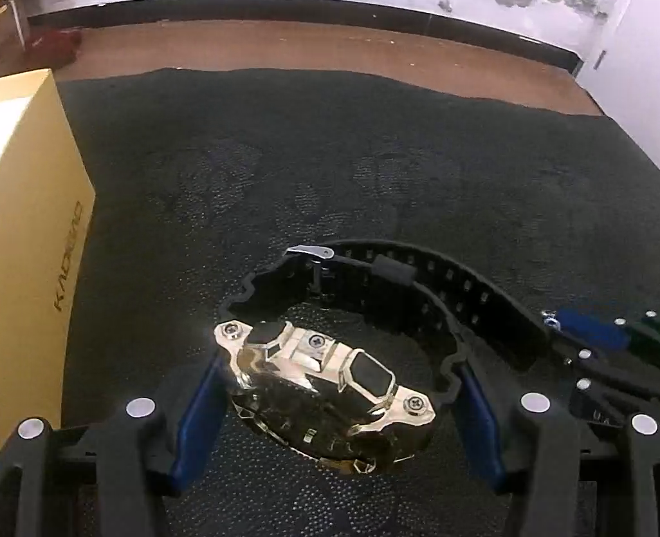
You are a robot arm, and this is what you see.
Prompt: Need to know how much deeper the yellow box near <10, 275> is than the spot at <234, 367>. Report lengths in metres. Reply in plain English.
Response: The depth offset of the yellow box near <10, 275> relative to the spot at <234, 367> is 0.050 m.

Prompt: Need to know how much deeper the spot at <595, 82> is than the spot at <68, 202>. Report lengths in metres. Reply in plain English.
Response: The depth offset of the spot at <595, 82> relative to the spot at <68, 202> is 1.159 m.

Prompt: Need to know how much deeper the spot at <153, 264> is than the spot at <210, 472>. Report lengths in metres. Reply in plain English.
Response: The depth offset of the spot at <153, 264> relative to the spot at <210, 472> is 0.054 m.

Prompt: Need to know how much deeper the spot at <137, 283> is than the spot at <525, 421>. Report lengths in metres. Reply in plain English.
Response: The depth offset of the spot at <137, 283> relative to the spot at <525, 421> is 0.150 m.

